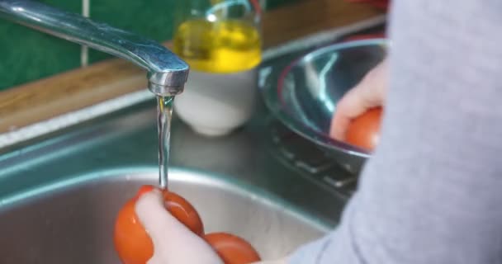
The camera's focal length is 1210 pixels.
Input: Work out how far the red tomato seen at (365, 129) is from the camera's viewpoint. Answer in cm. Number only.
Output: 133.3
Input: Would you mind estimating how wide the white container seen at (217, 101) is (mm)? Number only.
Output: 96
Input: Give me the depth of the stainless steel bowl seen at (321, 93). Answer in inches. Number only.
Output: 59.7
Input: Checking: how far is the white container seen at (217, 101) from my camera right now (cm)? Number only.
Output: 137.5
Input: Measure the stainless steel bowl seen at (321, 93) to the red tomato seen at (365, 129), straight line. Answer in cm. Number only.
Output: 19.2
